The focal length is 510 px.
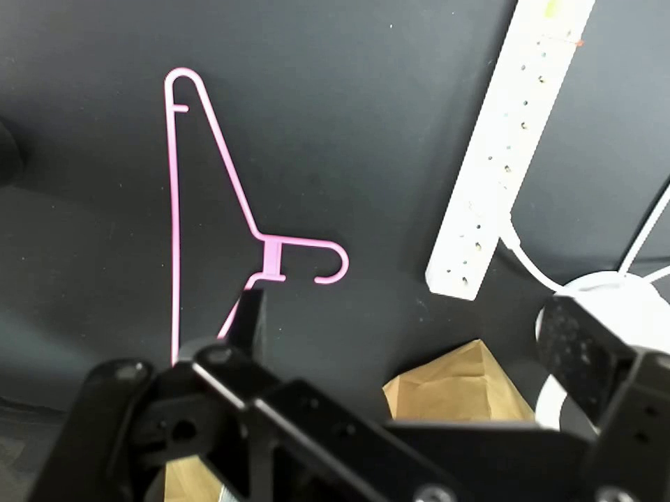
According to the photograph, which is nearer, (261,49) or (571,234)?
(261,49)

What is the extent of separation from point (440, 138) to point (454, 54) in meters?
0.078

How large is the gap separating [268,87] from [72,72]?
19.4 centimetres

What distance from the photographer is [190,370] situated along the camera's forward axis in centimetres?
11.5

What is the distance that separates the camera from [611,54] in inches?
19.13

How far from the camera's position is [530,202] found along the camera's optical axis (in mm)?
550

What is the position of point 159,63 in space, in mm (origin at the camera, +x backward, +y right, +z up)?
(-490, -170, 183)

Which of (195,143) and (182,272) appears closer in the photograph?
(195,143)

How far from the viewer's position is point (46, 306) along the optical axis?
2.027 feet

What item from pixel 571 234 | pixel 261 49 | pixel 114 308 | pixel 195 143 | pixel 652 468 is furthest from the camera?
pixel 114 308

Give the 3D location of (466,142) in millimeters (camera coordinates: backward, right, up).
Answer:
(-520, 131, 109)

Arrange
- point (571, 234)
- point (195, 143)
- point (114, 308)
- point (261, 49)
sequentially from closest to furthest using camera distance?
1. point (261, 49)
2. point (195, 143)
3. point (571, 234)
4. point (114, 308)

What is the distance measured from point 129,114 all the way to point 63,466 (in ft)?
1.623

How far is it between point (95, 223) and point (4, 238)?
0.114m

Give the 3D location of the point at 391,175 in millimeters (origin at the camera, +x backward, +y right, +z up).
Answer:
(-536, 59, 79)

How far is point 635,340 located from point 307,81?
1.283ft

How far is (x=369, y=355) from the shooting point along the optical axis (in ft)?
2.095

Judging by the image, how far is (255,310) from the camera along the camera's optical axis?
5.53 inches

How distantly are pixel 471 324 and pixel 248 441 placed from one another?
0.549 meters

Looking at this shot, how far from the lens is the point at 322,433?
0.278 feet

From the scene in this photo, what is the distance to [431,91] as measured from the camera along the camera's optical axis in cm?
49.9

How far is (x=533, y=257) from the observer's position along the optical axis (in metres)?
0.578

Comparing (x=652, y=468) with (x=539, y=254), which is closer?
(x=652, y=468)
